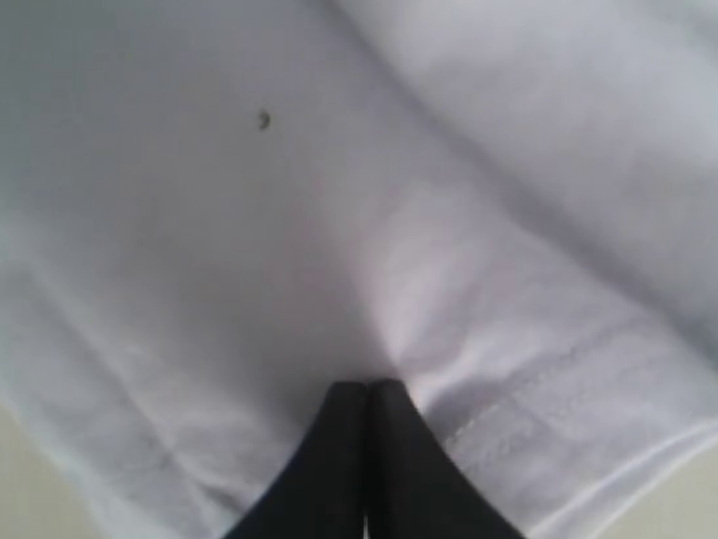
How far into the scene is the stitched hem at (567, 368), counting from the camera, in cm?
11.4 cm or so.
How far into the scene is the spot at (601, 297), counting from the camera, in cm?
11.3 cm or so.
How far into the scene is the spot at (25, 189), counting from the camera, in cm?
11.9 cm or so.
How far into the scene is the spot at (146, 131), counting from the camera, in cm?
11.4 cm or so.
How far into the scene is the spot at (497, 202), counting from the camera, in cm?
11.3 cm or so.
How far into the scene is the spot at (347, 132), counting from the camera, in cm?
11.2 cm or so.
